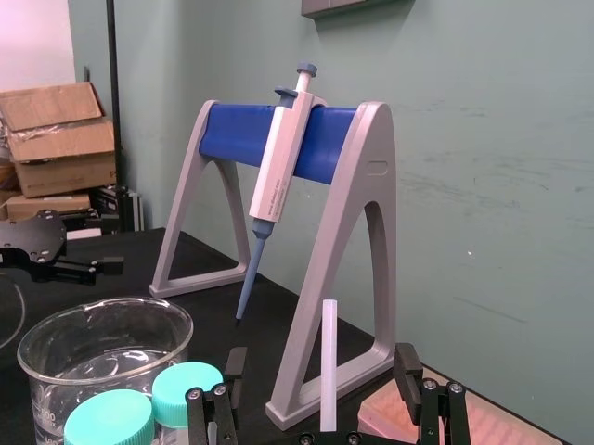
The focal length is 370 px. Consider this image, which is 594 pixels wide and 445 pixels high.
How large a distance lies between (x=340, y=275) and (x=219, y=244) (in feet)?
1.806

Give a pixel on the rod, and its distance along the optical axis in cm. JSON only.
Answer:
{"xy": [329, 343], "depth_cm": 16.4}

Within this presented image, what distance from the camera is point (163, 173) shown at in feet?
4.869

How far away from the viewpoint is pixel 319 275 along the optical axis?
29.7 cm

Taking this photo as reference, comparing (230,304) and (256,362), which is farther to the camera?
(230,304)

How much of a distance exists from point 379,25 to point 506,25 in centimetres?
23.7

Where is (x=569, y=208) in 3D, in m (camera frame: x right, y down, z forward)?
(0.392, -0.030, 0.529)

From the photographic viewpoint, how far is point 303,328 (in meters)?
0.302

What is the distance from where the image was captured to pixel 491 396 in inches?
25.47

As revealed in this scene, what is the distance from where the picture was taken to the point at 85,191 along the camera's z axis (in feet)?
5.667

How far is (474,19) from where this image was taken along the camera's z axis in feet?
1.917

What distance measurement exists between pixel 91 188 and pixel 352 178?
5.822 feet

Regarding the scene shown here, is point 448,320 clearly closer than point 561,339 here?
No

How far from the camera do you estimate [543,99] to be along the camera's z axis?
53.4 centimetres

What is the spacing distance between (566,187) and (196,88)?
1086mm

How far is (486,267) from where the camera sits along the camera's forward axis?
62.4cm

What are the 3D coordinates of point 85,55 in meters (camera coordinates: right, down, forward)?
(-1.221, -0.987, 2.058)

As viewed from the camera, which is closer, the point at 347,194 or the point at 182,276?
the point at 347,194
